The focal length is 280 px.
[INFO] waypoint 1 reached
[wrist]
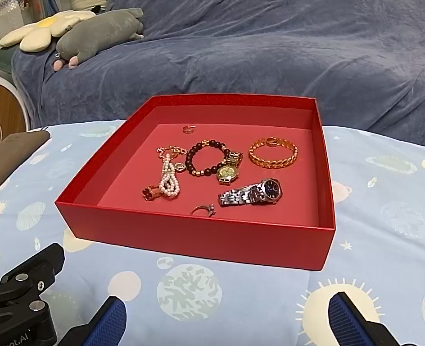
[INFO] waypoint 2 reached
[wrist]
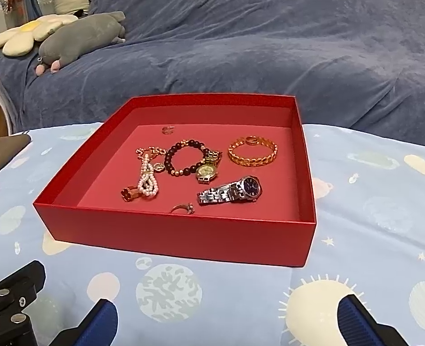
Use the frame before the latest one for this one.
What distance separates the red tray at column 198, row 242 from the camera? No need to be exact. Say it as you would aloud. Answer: twenty-one centimetres
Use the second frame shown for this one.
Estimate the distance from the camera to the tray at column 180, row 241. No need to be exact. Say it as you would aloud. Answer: twenty-one centimetres
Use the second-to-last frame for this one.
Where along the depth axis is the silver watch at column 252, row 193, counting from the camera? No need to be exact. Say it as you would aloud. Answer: twenty-six centimetres
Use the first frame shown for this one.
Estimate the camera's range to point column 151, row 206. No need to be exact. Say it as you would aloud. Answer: twenty-eight centimetres
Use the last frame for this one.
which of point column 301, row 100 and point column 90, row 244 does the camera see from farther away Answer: point column 301, row 100
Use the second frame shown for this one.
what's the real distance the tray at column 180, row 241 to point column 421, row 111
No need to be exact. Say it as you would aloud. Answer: eighty-three centimetres
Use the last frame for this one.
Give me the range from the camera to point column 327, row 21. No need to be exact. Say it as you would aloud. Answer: ninety-five centimetres
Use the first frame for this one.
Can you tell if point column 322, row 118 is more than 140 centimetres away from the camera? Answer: no
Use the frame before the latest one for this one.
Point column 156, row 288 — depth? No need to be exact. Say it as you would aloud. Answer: twenty centimetres
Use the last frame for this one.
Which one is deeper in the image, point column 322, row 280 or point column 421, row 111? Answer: point column 421, row 111
